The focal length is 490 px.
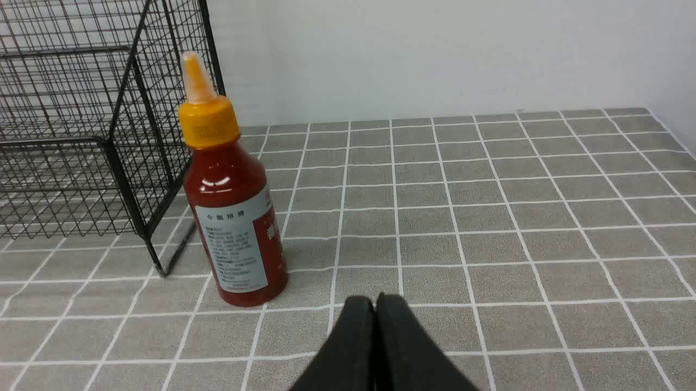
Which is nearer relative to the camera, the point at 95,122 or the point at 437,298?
the point at 437,298

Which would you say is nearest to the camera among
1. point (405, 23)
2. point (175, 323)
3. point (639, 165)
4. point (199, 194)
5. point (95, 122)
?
point (199, 194)

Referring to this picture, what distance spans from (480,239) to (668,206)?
0.535ft

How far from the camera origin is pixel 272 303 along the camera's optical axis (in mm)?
356

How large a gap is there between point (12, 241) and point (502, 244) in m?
0.426

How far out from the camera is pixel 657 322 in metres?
0.316

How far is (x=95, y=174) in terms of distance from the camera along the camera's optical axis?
0.530 metres

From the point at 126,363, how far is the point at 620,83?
55.9 centimetres

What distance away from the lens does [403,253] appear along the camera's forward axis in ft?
1.283

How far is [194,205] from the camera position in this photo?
1.024ft

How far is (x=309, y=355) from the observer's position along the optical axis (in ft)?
1.034

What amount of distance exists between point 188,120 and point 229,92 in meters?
0.313

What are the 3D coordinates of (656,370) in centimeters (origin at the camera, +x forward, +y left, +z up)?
(28.8, -17.3, -9.7)

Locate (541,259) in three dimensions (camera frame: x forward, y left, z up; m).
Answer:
(0.374, -0.138, -0.042)

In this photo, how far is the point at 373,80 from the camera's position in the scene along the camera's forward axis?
0.568 m

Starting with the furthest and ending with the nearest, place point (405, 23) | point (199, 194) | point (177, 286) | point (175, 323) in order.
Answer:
point (405, 23)
point (177, 286)
point (175, 323)
point (199, 194)

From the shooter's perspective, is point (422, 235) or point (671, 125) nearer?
point (422, 235)

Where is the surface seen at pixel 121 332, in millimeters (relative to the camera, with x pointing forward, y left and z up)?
(343, 164, -89)

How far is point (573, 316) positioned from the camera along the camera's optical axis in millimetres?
326

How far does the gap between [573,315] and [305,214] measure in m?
0.232

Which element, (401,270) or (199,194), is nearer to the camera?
(199,194)

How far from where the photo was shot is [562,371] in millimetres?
292

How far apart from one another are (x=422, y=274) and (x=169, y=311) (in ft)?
0.608
